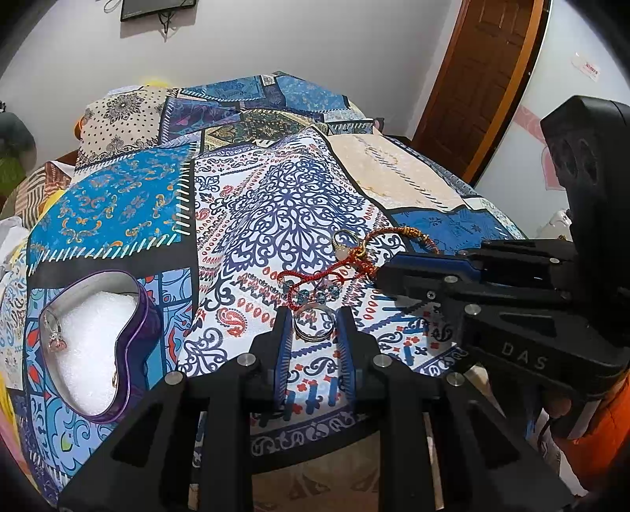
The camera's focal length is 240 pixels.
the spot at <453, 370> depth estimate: 9.2 centimetres
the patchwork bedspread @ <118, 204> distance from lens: 19.2 centimetres
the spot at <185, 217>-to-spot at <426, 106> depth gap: 150.4 centimetres
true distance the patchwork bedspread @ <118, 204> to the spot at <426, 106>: 231.9 centimetres
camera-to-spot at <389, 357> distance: 7.8 centimetres
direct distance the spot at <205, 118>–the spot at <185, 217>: 44.3 centimetres
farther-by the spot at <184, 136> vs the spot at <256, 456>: 28.7 centimetres
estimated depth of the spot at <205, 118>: 49.0 centimetres
